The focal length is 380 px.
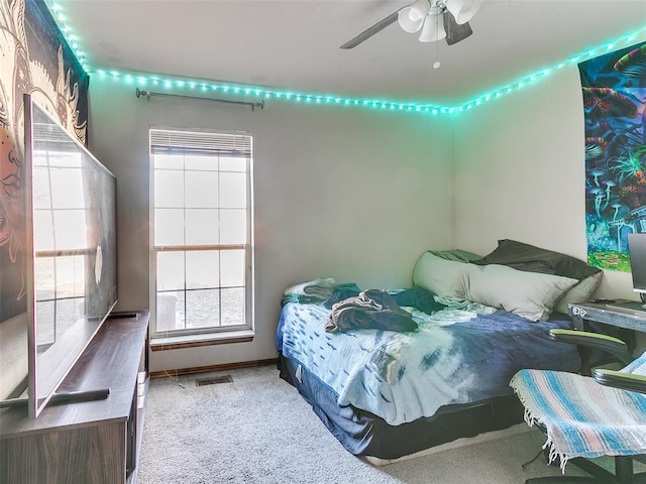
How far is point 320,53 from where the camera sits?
2.66 metres

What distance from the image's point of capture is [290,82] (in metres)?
3.18

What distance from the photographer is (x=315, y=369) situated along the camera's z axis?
8.20 feet

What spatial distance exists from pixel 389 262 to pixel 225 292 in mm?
1648

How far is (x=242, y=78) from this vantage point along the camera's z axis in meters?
3.10

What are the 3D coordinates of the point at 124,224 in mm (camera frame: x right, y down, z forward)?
(-1623, -145, 3076)

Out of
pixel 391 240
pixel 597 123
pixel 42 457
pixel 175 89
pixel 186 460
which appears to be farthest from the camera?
pixel 391 240

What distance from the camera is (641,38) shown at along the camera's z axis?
240cm

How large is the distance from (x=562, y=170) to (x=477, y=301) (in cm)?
122

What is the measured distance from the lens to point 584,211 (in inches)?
109

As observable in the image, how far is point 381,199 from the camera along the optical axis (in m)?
3.83

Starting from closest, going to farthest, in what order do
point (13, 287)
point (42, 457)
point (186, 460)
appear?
1. point (42, 457)
2. point (13, 287)
3. point (186, 460)

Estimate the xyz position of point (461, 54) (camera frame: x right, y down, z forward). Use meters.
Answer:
(0.99, -1.34, 2.69)

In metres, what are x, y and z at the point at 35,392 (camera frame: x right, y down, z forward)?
(-0.86, 0.45, 1.12)

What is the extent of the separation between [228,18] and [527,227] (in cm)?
281

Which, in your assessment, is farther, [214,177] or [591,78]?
[214,177]

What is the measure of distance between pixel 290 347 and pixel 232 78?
225cm

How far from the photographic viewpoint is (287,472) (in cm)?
193

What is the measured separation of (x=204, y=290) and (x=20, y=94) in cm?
215

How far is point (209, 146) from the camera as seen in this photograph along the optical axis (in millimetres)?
3322

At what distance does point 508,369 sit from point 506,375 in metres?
0.04

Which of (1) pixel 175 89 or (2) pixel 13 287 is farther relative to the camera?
(1) pixel 175 89

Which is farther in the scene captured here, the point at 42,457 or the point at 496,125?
the point at 496,125
